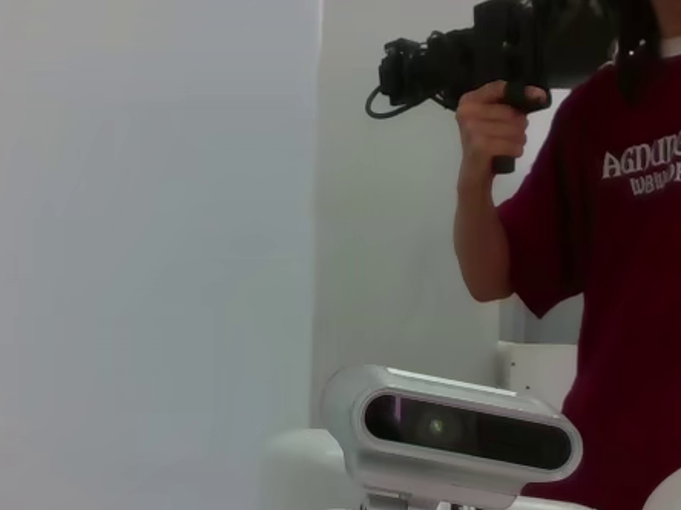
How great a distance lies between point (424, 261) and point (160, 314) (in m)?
1.126

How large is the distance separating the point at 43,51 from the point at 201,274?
0.243 meters

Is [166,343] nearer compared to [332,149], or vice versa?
[166,343]

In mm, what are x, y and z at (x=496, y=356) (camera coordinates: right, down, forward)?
(313, 205, 1898)

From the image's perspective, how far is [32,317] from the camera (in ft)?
2.663

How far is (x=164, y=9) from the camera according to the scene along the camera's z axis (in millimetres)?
837

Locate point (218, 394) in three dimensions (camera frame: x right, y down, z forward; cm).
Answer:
(-10.8, 12.3, 81.6)

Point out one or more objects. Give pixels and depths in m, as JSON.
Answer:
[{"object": "red shirt", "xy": [667, 230], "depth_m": 1.000}]

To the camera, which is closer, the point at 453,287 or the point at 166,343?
the point at 166,343

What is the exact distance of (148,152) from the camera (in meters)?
0.829

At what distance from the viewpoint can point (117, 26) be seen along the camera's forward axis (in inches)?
32.81

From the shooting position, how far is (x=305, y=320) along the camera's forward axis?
2.711ft

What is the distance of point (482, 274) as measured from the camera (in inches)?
44.69

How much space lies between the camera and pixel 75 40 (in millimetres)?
831

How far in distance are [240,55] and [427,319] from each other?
1126 mm

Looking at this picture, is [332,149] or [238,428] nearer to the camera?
[238,428]

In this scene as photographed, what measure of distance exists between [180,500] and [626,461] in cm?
47.1

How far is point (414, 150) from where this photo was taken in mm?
1906
